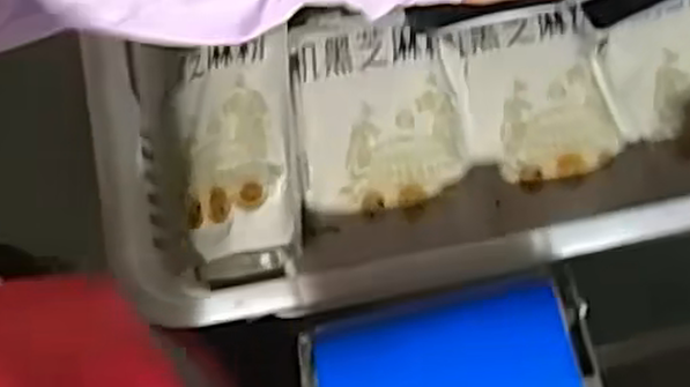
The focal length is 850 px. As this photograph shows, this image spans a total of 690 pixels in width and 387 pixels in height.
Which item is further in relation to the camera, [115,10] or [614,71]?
[614,71]

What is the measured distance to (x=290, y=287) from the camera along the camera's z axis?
54.2cm

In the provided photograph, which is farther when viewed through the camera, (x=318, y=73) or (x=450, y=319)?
(x=318, y=73)

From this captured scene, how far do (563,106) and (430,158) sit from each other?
103 mm

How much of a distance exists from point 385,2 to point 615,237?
0.201 metres

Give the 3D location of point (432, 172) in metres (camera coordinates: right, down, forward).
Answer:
(0.059, -0.014, 0.567)

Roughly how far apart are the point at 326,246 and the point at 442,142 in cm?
10.5

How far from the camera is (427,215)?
570 millimetres

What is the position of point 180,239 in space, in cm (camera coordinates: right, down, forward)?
(-11.5, 3.2, 62.0)

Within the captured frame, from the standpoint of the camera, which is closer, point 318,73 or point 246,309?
point 246,309

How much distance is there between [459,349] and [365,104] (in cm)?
20.2

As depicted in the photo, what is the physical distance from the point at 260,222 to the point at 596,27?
0.264 m

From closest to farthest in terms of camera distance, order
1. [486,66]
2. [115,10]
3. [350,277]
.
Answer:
[115,10] → [350,277] → [486,66]

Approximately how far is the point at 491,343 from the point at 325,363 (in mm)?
92

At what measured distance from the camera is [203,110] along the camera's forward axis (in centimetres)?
60.6

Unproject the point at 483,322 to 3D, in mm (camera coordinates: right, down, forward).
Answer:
(76, 71, 467)

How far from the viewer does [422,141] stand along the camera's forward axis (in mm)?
571

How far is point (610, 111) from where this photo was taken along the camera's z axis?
579mm

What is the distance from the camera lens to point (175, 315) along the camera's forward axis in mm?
542

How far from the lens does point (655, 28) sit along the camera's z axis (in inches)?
22.77

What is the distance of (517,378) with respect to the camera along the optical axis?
0.460 meters

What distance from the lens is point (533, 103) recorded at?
0.580 metres

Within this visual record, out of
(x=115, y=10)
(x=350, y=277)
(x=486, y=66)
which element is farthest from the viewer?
(x=486, y=66)
